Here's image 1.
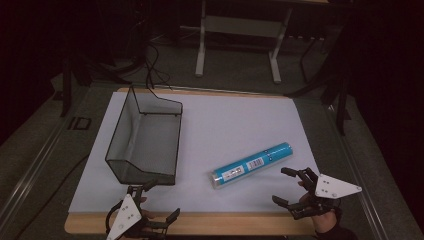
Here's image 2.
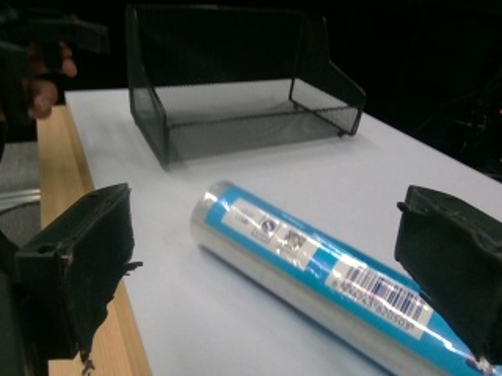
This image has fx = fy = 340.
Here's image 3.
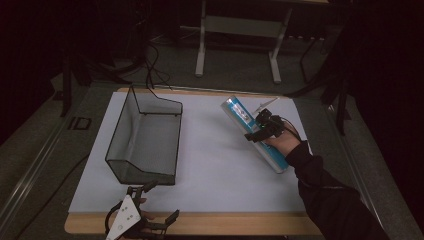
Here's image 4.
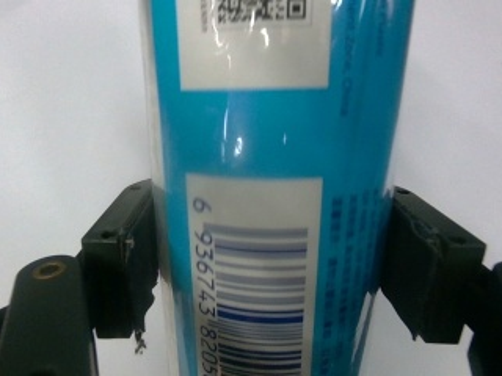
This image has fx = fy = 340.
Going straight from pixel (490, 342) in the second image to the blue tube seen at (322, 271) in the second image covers 166 mm.
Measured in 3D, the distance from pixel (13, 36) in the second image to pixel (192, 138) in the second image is 202 mm.
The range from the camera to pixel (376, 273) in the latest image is 85 mm.
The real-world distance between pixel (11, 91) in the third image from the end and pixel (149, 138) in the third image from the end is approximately 168 mm.
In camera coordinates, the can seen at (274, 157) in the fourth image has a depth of 62 mm.
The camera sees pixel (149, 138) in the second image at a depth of 442 mm.
